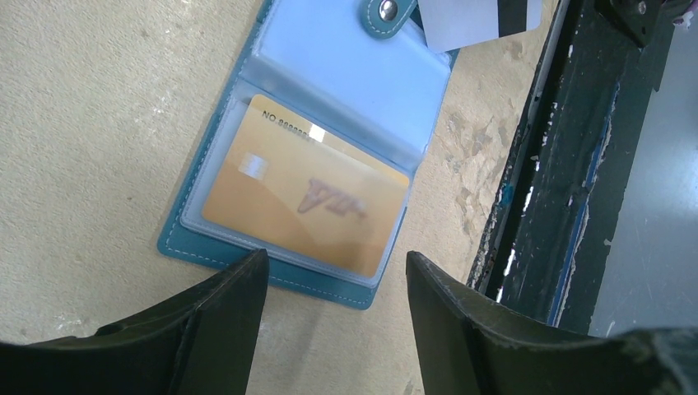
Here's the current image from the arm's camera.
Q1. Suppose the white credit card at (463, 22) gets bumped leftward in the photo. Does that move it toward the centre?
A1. yes

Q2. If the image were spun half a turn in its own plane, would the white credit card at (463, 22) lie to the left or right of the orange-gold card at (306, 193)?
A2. left

